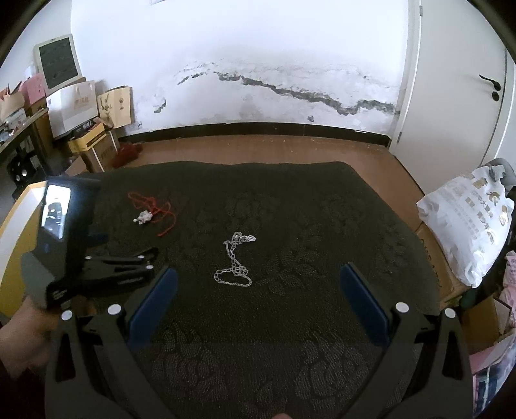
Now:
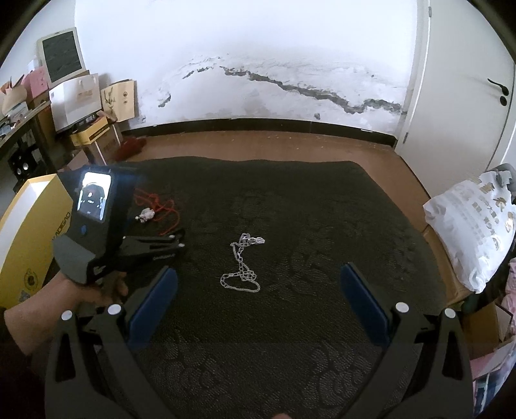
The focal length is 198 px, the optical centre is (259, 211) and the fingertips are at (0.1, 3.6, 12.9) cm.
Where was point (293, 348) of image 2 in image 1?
[285, 338]
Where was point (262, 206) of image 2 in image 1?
[253, 206]
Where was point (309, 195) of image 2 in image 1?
[299, 194]
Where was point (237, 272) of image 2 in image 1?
[229, 268]
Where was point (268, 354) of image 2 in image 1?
[261, 344]
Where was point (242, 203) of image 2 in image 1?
[235, 204]
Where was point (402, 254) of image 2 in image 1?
[391, 249]
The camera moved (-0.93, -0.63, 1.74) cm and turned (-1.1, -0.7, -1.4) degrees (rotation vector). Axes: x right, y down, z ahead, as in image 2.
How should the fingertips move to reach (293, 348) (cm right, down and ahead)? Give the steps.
In image 1: (285, 338)
Lens distortion: too large to triangulate
Depth by eye ≈ 17.5 cm
Right of the camera ≈ 3.8 cm
Down from the camera ≈ 14.8 cm
Offset = (right, down, depth) − fingertips = (3.8, 14.8, 17.5) − (0.1, 3.6, 12.9) = (3.7, 11.2, 4.6) cm
Between the fingers? no
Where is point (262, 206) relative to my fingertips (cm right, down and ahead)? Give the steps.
In image 1: (253, 206)
Lens distortion: small
Without the rotation = (253, 206) rotated by (1.1, 0.7, 1.4) degrees = (256, 202)
Parallax in x = 256 − 262 = -6 px, too small to triangulate
Depth by eye ≈ 31.8 cm
Right of the camera = (x − centre x) × depth / focal length = (262 − 259) × 31.8 / 198 = 0.5 cm
Down from the camera = (y − centre y) × depth / focal length = (206 − 211) × 31.8 / 198 = -0.8 cm
Offset = (right, down, depth) − fingertips = (0.5, -0.8, 31.8) − (0.1, 3.6, 12.9) = (0.4, -4.4, 18.9) cm
Between the fingers? no
